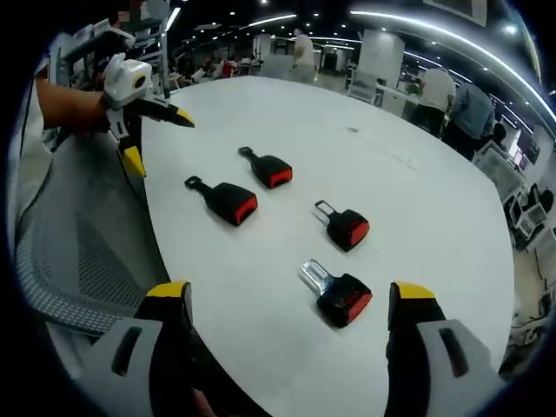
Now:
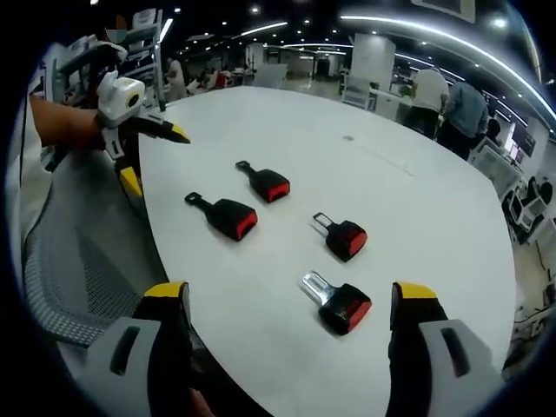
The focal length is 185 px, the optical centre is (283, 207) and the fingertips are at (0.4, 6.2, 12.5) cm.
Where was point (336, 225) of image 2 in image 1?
[338, 214]
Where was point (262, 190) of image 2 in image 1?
[264, 176]
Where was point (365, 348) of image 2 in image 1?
[364, 342]
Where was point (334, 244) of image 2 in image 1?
[336, 233]
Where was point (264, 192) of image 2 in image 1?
[265, 178]
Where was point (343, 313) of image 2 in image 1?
[343, 304]
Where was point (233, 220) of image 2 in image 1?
[232, 204]
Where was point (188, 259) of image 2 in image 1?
[186, 243]
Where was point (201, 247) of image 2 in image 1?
[200, 231]
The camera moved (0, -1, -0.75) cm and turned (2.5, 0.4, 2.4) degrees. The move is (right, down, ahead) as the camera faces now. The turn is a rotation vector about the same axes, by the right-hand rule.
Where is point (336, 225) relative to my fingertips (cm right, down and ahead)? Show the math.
In image 1: (338, 214)
Lens distortion: small
Without the rotation = (338, 214) rotated by (-2.5, -0.4, -2.4) degrees = (337, 220)
Parallax in y = 220 - 225 = -5 px, too small to triangulate
Depth ≈ 28.6 cm
Right of the camera ≈ 8.6 cm
Down from the camera ≈ 2.9 cm
Offset = (right, down, depth) - fingertips = (8.6, 2.9, 28.6) - (0.4, 6.2, 12.5) = (8.2, -3.3, 16.1) cm
Would closing now pinch that exact spot? no
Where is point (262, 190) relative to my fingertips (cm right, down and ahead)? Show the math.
In image 1: (264, 176)
Lens distortion: small
Without the rotation = (264, 176) rotated by (-2.5, -0.4, -2.4) degrees = (262, 185)
Parallax in y = 185 - 190 = -5 px, too small to triangulate
Depth ≈ 34.4 cm
Right of the camera = (x - centre x) * depth / focal length = (262 - 283) * 34.4 / 185 = -3.9 cm
Down from the camera = (y - centre y) * depth / focal length = (190 - 207) * 34.4 / 185 = -3.2 cm
Offset = (right, down, depth) - fingertips = (-3.9, -3.2, 34.4) - (0.4, 6.2, 12.5) = (-4.3, -9.4, 21.9) cm
Would closing now pinch that exact spot? no
